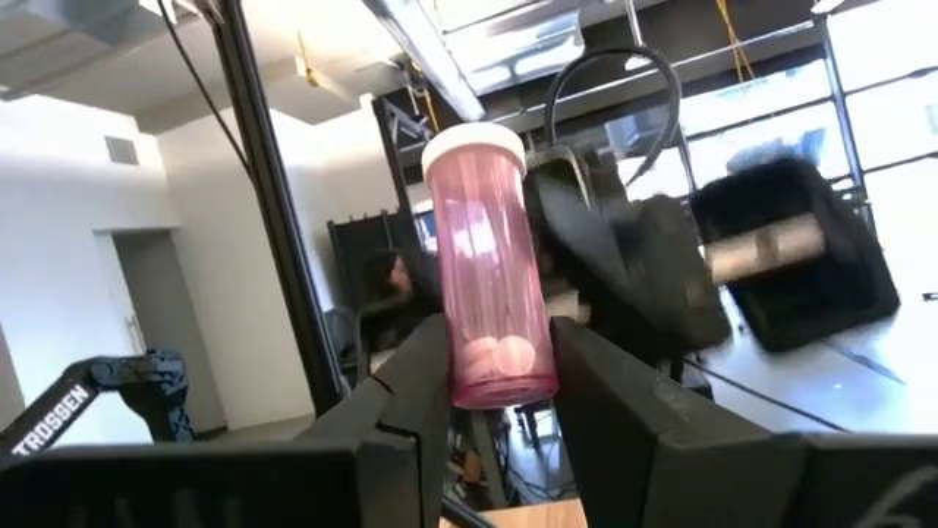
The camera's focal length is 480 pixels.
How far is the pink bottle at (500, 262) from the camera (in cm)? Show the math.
True size ≈ 2.1 cm
Endpoints: (441, 270), (534, 258)
Apparent size = √((534 - 441)² + (270 - 258)²) = 94 px
Distance from the camera = focal length × true size / apparent size = 480 × 2.1 / 94 = 10.7 cm
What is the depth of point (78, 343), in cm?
295.2
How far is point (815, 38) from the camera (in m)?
3.56
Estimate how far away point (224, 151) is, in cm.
371.9
